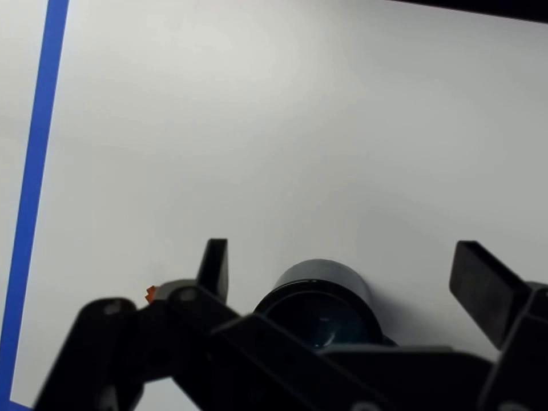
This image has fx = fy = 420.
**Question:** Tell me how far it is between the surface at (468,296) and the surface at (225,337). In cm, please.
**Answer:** 9.9 cm

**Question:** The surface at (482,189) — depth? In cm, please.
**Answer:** 36.6 cm

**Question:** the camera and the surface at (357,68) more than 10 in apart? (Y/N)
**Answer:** Y

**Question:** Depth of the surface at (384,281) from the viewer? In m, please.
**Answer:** 0.389 m

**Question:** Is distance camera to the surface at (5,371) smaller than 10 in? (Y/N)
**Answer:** N

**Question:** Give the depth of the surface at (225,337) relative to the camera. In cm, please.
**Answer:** 9.1 cm

